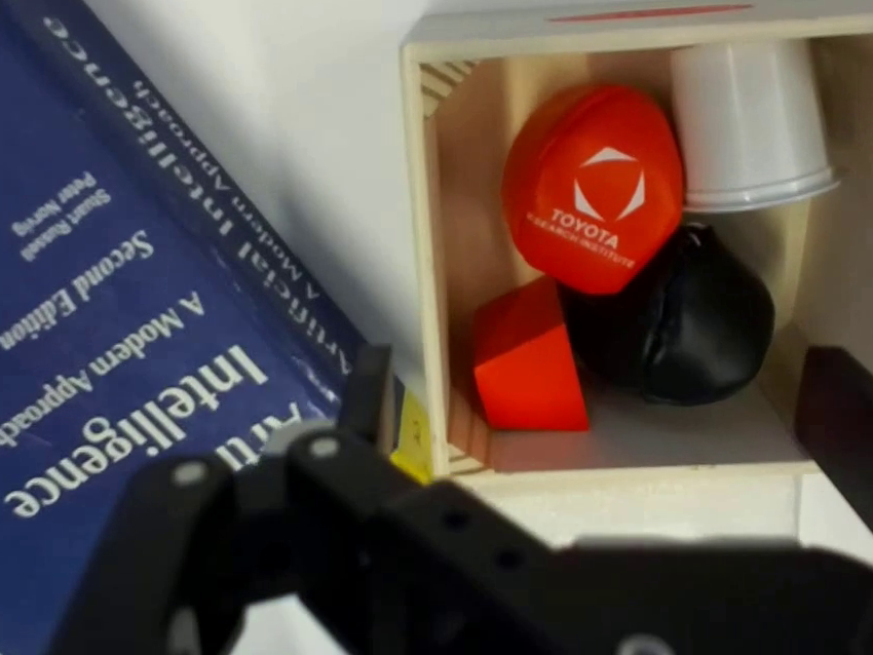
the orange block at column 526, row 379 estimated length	2 in
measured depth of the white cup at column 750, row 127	8 in
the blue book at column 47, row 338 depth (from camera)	9 in
